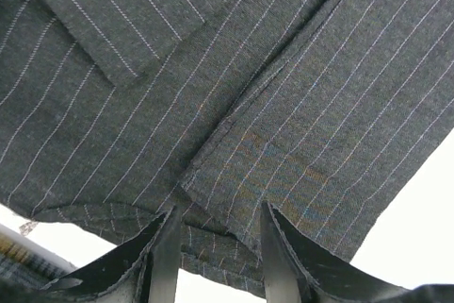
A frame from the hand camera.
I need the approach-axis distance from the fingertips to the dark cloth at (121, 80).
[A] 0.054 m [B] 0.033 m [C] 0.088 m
[B] 0.033 m
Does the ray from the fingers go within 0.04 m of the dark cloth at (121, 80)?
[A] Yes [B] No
[B] No
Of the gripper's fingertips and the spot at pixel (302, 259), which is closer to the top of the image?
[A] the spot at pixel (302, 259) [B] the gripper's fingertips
[B] the gripper's fingertips
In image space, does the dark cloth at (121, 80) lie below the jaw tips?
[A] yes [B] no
[B] no
